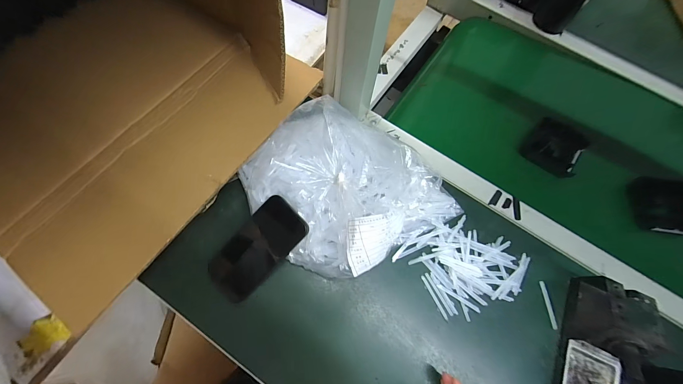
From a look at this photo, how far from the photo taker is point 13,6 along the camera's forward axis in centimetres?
49.5

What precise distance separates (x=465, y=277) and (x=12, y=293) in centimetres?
59.3

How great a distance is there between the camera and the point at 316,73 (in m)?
0.511

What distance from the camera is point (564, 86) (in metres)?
0.793

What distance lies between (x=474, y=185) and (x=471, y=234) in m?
0.095

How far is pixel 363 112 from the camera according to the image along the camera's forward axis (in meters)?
0.507

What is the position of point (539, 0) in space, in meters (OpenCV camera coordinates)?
(0.417, -0.403, 0.619)

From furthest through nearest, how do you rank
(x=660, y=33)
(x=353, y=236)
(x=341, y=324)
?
(x=660, y=33) → (x=341, y=324) → (x=353, y=236)

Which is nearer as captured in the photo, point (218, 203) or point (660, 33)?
point (218, 203)

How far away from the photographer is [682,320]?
0.483 m

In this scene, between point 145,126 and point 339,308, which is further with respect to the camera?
point 145,126

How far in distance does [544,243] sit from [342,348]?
349 millimetres

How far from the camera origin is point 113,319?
0.714 meters

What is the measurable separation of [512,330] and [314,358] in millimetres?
280

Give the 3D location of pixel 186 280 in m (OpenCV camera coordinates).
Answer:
(-0.213, 0.123, 0.405)

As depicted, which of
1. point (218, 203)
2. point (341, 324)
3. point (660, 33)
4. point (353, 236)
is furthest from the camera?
point (660, 33)

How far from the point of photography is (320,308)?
421 millimetres

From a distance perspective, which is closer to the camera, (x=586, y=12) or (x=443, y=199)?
(x=443, y=199)

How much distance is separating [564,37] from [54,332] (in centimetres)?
99.7

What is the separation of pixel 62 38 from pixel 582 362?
3.309ft

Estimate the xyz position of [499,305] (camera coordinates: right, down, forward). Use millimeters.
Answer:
(225, 162, 420)

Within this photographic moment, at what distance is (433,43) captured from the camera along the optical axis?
0.842 meters

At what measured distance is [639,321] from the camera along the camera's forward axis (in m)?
0.352
